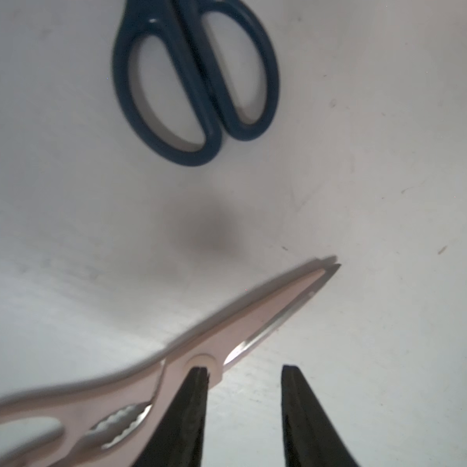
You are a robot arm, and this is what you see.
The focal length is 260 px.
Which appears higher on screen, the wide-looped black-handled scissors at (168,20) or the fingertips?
The wide-looped black-handled scissors at (168,20)
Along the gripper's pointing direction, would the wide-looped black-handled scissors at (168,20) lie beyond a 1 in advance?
Yep
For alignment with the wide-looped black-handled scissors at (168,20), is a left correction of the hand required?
Yep
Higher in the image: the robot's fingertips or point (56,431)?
The robot's fingertips
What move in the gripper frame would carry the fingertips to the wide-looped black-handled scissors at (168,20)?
Left by 1.2 in; up by 4.3 in; forward by 2.3 in
